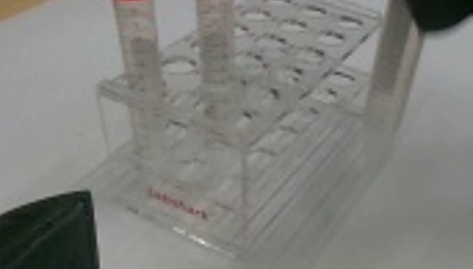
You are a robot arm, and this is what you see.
[INFO] farthest of the rack at 247,131 and the held tube at 394,59: The rack
[INFO] depth to pixel 349,145: 37.3 cm
[INFO] viewer distance to pixel 446,1: 19.2 cm
[INFO] viewer distance to pixel 106,228: 31.5 cm
[INFO] camera range to pixel 256,75: 30.4 cm
[INFO] larger camera distance pixel 1,156 or pixel 109,26: Pixel 109,26
[INFO] pixel 216,20 depth (from camera): 27.2 cm
